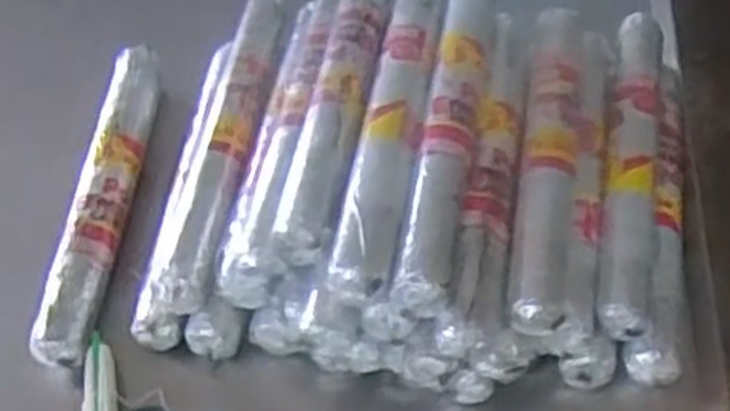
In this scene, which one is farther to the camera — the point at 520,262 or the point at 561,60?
the point at 561,60

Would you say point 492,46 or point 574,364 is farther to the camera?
point 492,46

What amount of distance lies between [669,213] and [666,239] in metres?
0.03

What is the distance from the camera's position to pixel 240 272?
632mm

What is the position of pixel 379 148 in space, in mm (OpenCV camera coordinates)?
(9, -35, 623)

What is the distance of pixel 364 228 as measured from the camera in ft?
1.94

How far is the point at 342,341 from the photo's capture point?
1.931ft

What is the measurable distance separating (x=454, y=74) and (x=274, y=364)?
0.23m

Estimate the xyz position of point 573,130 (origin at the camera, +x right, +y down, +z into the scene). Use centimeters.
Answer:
(14.3, -5.1, 68.1)

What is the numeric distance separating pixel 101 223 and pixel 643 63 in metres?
0.42

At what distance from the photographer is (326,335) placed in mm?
585

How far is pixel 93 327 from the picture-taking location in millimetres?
689

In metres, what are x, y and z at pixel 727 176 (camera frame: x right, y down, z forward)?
(0.673, -0.053, 1.824)

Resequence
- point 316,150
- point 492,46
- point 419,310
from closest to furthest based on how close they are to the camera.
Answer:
point 419,310 < point 316,150 < point 492,46

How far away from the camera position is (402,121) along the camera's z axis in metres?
0.64

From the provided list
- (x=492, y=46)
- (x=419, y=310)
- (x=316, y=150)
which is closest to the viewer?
(x=419, y=310)

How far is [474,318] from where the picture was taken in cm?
56.8

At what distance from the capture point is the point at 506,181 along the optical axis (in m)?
0.63

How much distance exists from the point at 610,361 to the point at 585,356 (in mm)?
17

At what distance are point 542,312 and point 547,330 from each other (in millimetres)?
13

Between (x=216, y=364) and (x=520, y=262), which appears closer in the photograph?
(x=520, y=262)

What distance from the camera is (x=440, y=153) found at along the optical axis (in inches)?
24.24

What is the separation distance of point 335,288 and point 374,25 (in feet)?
0.77
